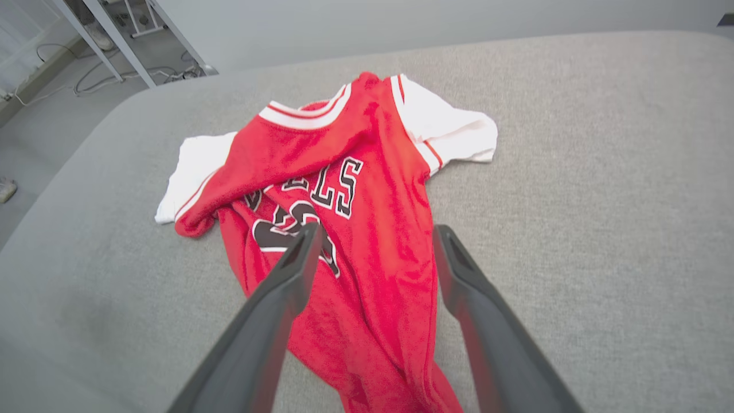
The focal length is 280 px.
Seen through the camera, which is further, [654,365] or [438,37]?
[438,37]

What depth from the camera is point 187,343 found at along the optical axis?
0.261m

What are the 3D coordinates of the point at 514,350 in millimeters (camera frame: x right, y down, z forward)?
(34, 33, 64)

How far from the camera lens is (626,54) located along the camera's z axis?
301 millimetres

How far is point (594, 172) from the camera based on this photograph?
0.235 meters

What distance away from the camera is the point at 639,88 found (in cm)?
27.0

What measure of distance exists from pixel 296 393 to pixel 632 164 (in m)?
0.335

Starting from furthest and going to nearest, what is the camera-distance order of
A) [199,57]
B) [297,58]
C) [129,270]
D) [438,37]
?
[199,57], [297,58], [438,37], [129,270]

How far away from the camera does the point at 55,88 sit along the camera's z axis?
6.996 ft

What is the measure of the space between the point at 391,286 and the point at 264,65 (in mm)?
782

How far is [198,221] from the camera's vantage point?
30.1cm

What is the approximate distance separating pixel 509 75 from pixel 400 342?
0.312m

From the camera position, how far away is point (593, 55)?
1.017 ft

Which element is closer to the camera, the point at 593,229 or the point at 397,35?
the point at 593,229

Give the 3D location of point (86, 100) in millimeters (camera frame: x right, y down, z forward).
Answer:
(-1846, -701, 1759)

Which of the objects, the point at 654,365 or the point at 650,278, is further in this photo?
the point at 650,278

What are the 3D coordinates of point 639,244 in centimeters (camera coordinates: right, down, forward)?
(20.1, 2.8, 20.0)

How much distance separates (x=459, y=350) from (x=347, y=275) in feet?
0.321

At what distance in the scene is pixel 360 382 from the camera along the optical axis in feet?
0.605

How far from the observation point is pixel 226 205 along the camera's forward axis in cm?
29.2

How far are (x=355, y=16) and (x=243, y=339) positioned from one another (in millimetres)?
673

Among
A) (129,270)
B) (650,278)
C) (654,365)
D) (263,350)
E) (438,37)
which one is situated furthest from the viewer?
(438,37)

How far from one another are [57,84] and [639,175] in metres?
3.540
